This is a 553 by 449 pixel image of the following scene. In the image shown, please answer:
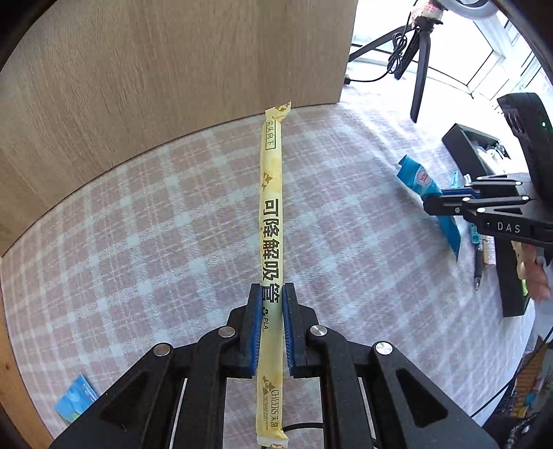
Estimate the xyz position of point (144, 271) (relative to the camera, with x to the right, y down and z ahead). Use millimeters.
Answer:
(-106, 30, 149)

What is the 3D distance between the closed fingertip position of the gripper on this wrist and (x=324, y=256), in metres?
0.06

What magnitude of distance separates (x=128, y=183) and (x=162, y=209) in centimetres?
5.5

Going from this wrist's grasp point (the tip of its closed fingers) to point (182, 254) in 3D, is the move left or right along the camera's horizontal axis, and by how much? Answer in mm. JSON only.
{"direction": "left", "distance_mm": 72}

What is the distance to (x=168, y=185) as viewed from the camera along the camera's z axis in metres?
0.17

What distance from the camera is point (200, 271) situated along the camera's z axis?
6.07 inches

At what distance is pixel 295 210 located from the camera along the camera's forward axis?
177 millimetres

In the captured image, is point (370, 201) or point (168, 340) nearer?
point (168, 340)

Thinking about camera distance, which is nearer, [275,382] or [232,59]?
[275,382]

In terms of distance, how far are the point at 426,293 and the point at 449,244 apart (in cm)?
7.5

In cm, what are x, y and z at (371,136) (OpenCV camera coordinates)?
(11.9, -11.9, 21.9)

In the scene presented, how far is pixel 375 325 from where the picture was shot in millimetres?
154

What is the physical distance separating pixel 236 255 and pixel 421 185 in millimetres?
193

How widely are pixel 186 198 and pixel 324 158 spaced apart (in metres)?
0.14

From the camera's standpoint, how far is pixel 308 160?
19.5cm

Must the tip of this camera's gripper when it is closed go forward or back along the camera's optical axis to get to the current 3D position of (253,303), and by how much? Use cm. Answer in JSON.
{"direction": "back", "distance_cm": 3.2}

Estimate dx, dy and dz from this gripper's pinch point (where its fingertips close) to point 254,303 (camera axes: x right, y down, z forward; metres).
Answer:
(-0.009, -0.002, -0.033)

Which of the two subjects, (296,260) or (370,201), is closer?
(296,260)

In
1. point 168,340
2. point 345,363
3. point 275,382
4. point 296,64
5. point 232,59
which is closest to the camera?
point 345,363

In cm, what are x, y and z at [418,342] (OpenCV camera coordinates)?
(14.0, 10.5, 15.1)

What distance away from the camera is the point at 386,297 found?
0.531 ft

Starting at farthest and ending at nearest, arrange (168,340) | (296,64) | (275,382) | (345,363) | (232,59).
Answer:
(296,64)
(232,59)
(168,340)
(275,382)
(345,363)

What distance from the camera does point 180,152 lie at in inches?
7.27

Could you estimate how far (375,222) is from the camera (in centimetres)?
18.2

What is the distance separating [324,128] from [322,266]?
0.15 m

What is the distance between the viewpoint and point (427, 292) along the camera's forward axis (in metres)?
0.17

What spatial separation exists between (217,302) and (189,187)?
0.331ft
